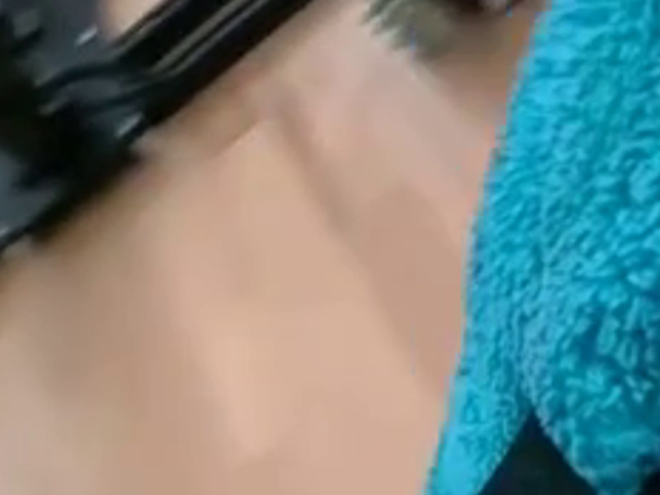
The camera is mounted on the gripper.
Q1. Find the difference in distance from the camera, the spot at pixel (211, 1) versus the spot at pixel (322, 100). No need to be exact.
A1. 9 cm

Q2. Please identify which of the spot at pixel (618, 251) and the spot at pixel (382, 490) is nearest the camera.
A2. the spot at pixel (618, 251)

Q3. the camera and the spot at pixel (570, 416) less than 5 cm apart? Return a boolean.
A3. false

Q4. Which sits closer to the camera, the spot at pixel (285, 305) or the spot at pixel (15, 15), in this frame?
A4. the spot at pixel (285, 305)

